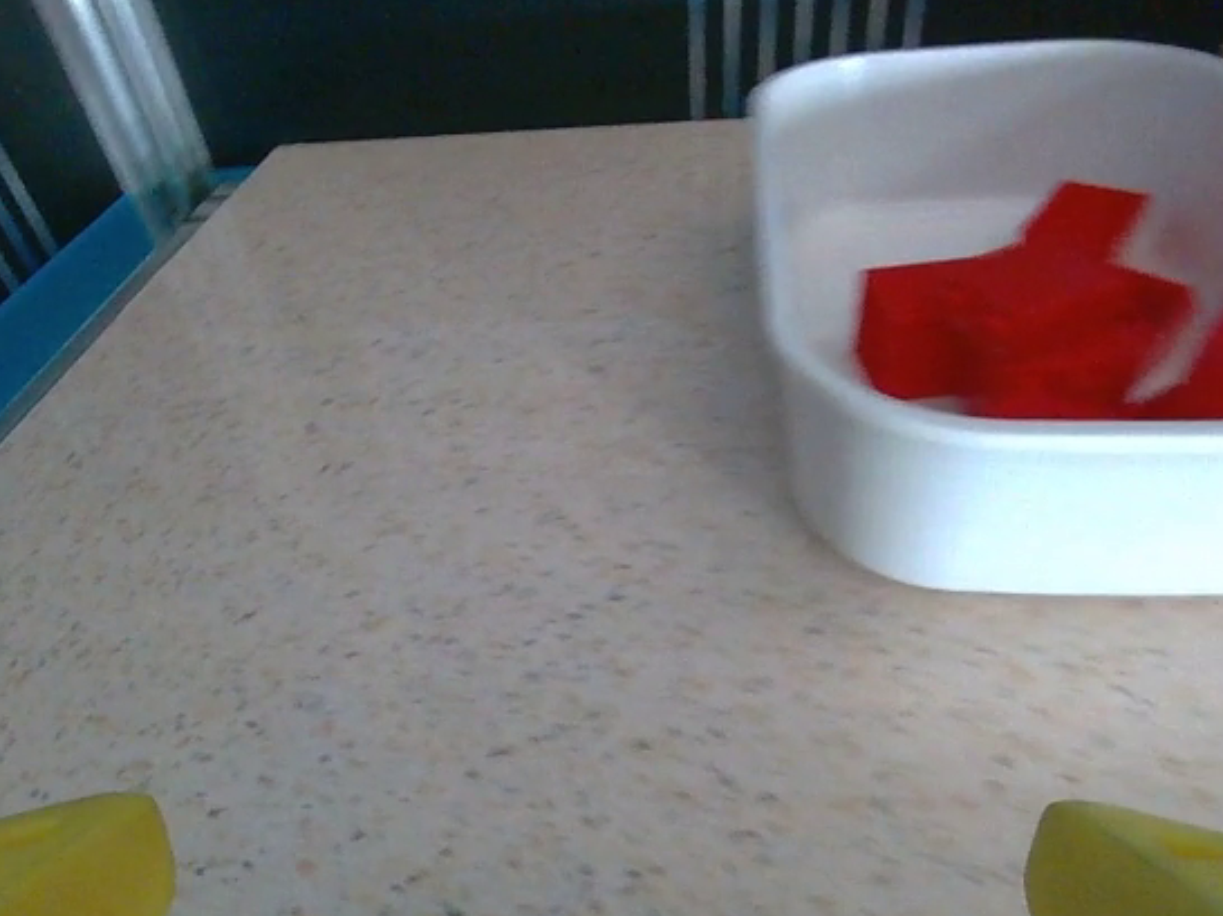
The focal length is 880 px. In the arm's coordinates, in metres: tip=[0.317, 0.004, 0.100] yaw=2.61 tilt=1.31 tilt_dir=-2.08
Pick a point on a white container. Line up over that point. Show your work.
White container: pixel (899, 157)
Going straight down, the gripper lands: below the picture
Gap right in the picture: about 0.120 m
Gap up in the picture: about 0.325 m
Picture right, in the arm's axes = (cos(yaw), sin(yaw)) = (cos(2.61), sin(2.61)) = (-0.862, 0.507)
Picture up, in the arm's axes = (-sin(yaw), cos(yaw)) = (-0.507, -0.862)
Move = gap right * picture right + gap up * picture up = 0.120 * (-0.862, 0.507) + 0.325 * (-0.507, -0.862) = (-0.268, -0.219) m
Target = tip + move = (0.317, 0.004) + (-0.268, -0.219) = (0.049, -0.215) m
Distance to move = sqrt((-0.268)^2 + (-0.219)^2) = 0.346 m
Lined up before moving (within 0.02 m)? 0.346 >= 0.02, so no
